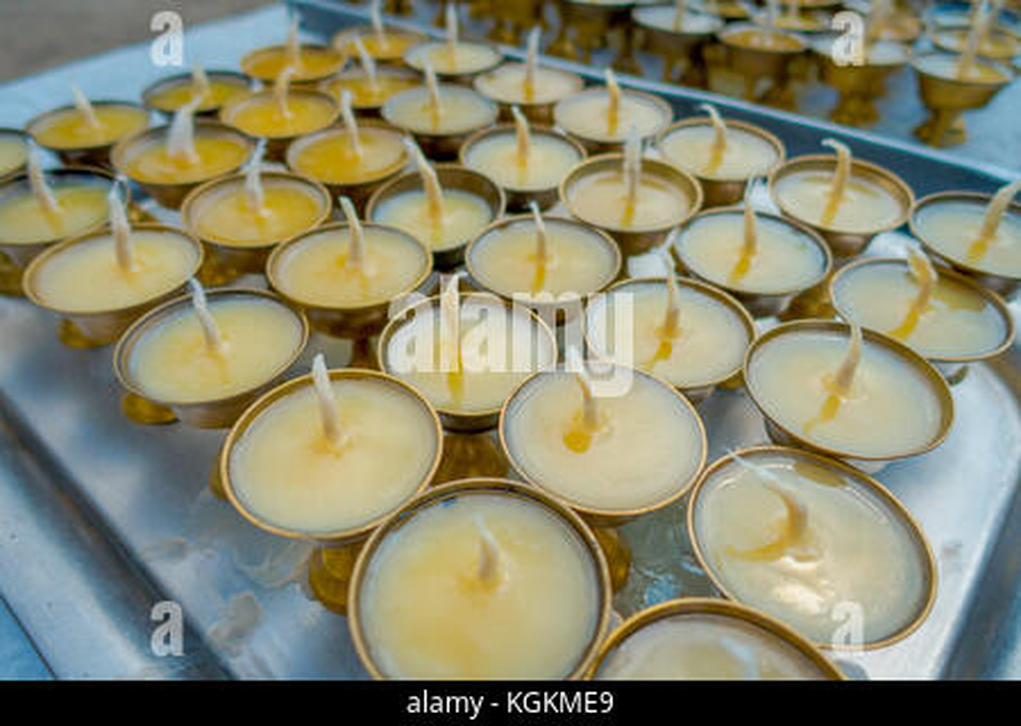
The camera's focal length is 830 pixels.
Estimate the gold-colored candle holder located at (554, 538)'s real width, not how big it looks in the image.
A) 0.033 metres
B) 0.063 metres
B

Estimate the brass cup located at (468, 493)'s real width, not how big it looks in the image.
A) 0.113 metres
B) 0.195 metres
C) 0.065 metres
C

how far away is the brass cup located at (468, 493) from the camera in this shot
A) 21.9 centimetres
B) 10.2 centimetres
A

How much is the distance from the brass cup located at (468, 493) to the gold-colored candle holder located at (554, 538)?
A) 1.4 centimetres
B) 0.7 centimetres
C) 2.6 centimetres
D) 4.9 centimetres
C

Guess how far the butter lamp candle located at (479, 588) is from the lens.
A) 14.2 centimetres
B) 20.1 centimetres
B

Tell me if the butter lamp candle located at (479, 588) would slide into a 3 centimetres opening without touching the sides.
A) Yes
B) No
B

